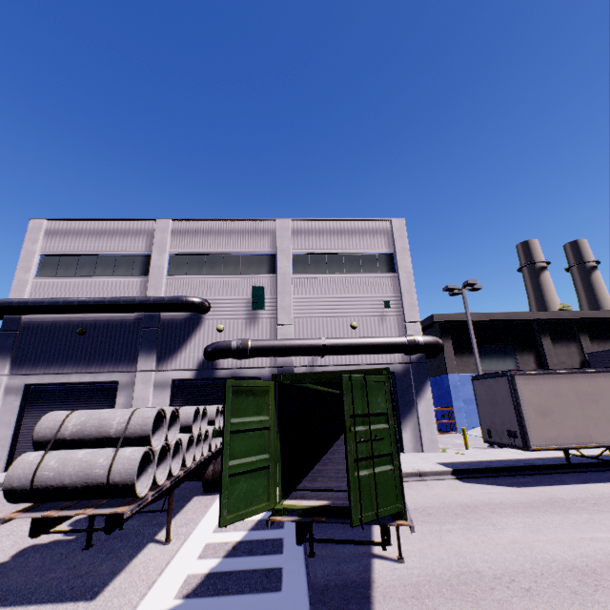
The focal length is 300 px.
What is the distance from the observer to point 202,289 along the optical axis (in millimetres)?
19297

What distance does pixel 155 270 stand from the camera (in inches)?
760

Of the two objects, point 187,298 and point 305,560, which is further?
point 187,298

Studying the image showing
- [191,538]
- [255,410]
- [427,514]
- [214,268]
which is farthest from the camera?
[214,268]

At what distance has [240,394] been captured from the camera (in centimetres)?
476

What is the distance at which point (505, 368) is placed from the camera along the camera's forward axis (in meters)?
29.4

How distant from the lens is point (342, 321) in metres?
19.1

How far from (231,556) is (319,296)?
47.3 ft

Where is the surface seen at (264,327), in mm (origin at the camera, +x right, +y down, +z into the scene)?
(-2490, 1377, 18750)

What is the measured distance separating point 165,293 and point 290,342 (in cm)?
866

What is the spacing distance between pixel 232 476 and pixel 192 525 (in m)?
5.96

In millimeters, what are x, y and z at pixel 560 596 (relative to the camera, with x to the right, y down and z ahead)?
(4179, 4755, 4980)

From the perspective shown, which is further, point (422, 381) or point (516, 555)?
point (422, 381)

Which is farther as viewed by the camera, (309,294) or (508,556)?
(309,294)

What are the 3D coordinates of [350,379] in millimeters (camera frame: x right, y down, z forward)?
(664, 1097, 4473)

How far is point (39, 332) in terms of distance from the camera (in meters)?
18.0

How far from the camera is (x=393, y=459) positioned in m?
4.55

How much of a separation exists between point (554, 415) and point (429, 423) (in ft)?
22.7

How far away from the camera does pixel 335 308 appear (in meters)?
19.4

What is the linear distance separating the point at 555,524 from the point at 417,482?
192 inches

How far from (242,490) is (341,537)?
461cm

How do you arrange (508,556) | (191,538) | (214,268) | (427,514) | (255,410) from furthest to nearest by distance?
(214,268) > (427,514) > (191,538) > (508,556) > (255,410)

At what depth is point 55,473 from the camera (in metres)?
5.54
